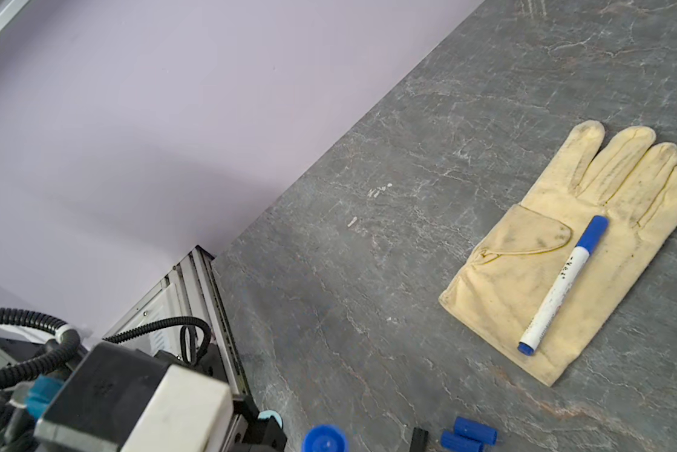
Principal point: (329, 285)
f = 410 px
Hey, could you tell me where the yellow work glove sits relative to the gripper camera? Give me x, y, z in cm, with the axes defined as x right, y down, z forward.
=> (26.9, -8.4, 37.9)
